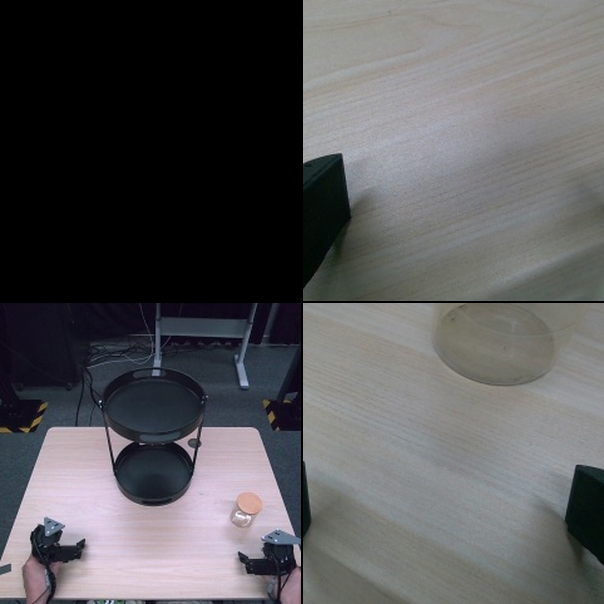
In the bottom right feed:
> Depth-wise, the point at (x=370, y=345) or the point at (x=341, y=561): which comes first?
point at (x=341, y=561)
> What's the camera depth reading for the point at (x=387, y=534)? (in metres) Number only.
0.093
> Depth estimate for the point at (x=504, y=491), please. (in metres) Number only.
0.107
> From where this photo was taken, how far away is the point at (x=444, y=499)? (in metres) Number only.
0.102
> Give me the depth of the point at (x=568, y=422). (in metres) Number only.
0.126
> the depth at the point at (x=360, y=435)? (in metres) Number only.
0.110
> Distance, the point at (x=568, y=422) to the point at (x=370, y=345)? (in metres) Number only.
0.101
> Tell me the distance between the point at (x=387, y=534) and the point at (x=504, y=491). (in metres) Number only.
0.046
